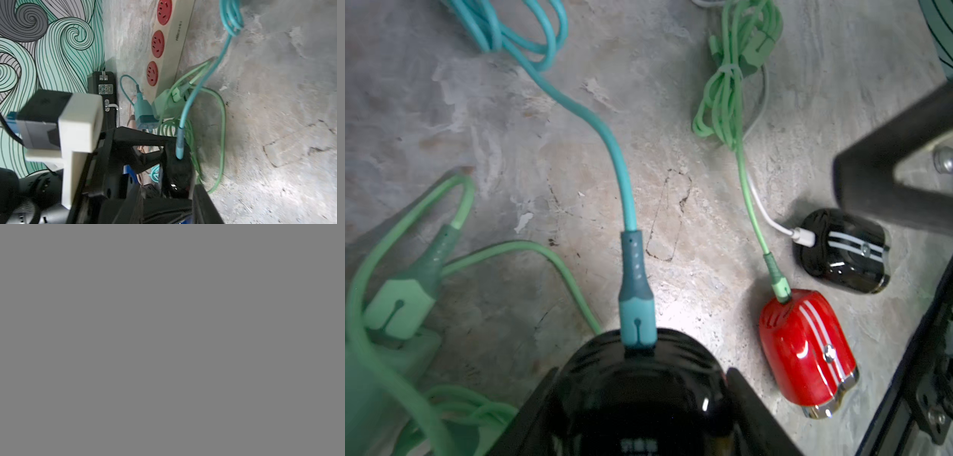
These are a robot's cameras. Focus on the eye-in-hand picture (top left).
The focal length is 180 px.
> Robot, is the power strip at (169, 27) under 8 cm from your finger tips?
No.
